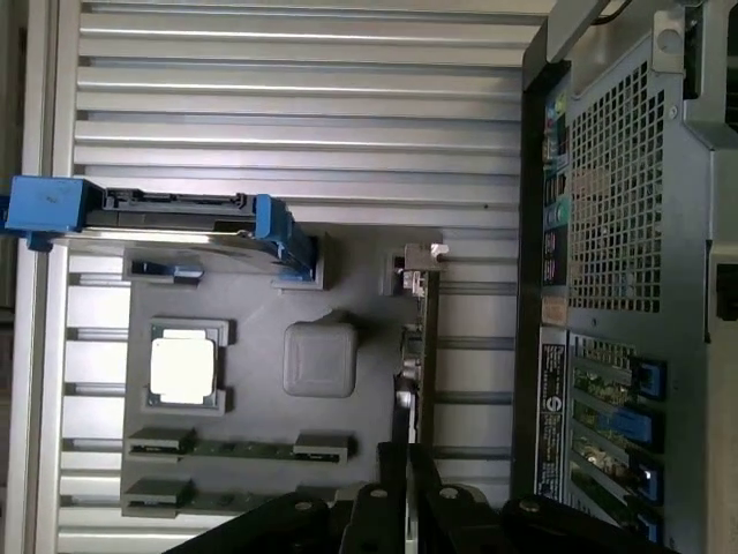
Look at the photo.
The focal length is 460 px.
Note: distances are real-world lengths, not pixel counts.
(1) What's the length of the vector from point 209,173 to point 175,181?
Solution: The distance is about 2.5 centimeters.
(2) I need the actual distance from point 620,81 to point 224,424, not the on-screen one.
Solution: Roughly 30.7 centimeters in a straight line.
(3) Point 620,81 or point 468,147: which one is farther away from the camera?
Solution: Point 468,147 is the farther one.
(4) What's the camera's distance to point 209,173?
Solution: About 32.3 centimeters.
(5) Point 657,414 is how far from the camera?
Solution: Maybe 18.2 centimeters.
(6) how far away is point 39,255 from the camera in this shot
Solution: I'd estimate 32.0 centimeters.
